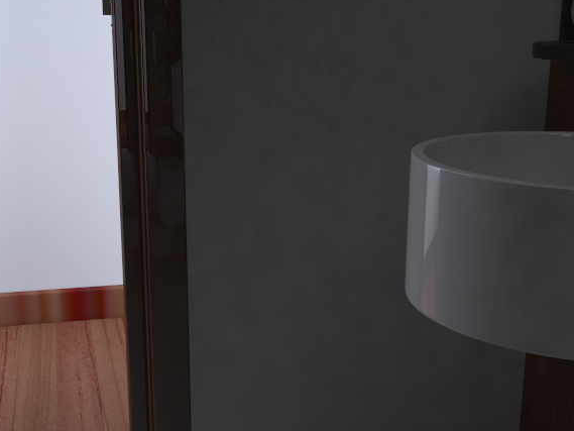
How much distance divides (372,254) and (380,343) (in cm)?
16

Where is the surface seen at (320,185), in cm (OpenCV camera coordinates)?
(5, -5, 142)

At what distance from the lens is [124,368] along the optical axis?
8.48 feet

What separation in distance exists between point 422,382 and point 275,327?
0.96 feet

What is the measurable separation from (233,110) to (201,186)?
0.13m

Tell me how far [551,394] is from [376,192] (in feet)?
1.52

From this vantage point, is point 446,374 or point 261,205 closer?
point 261,205

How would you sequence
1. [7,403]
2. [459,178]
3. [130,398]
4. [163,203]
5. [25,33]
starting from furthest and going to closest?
[25,33] > [7,403] > [130,398] > [163,203] > [459,178]

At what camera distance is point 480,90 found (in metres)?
1.46

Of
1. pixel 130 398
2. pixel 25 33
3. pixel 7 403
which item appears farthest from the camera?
pixel 25 33

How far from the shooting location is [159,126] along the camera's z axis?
134 cm

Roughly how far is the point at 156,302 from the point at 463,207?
648mm

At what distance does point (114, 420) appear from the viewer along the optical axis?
226 cm

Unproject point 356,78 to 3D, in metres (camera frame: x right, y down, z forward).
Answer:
(0.11, -0.21, 1.40)

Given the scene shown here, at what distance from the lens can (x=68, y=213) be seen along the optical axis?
9.56ft

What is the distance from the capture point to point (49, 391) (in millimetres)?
2431

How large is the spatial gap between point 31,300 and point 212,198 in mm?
1722

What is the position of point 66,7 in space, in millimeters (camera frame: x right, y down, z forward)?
(-675, -634, 2775)

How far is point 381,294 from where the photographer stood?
1.49m

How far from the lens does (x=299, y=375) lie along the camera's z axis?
1.49 m

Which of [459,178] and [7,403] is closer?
[459,178]

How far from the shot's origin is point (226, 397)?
1.47 metres

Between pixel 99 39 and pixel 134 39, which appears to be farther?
pixel 99 39
